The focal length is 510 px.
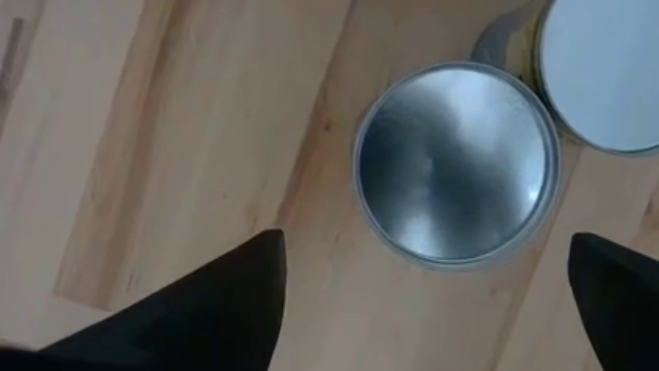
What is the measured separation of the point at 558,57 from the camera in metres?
0.156

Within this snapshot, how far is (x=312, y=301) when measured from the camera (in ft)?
0.873

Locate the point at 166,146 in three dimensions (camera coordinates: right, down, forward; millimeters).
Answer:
(-79, -19, 260)

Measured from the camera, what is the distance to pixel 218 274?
84mm

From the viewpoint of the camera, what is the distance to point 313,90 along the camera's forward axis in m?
0.254

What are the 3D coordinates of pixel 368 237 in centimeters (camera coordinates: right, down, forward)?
(2.1, 2.7, 26.2)

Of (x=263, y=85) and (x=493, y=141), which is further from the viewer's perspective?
(x=263, y=85)

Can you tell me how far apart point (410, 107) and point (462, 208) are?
0.125ft

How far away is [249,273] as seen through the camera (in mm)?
86

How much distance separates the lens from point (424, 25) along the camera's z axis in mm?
248

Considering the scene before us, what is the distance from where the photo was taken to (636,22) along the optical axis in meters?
0.154

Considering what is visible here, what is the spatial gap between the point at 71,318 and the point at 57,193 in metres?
0.063

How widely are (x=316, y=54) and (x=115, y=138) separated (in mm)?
107

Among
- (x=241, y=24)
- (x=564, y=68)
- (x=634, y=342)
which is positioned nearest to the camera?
(x=634, y=342)

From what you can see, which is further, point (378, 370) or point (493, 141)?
point (378, 370)

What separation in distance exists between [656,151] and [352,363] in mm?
181

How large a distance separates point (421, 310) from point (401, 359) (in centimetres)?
2.8

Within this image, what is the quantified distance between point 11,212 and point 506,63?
0.796 ft

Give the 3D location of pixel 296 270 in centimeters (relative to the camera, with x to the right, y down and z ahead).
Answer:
(-1.6, 4.3, 26.5)

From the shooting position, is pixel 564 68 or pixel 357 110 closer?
pixel 564 68

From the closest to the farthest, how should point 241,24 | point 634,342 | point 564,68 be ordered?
point 634,342 < point 564,68 < point 241,24

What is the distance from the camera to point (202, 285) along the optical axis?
0.080 metres

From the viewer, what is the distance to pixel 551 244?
25.9 centimetres
